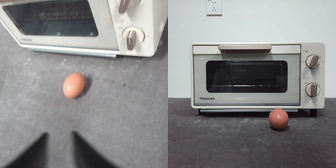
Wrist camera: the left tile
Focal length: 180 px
In this image, is the egg located at 73,85 less than 20 in from the tips of the fingers?

Yes

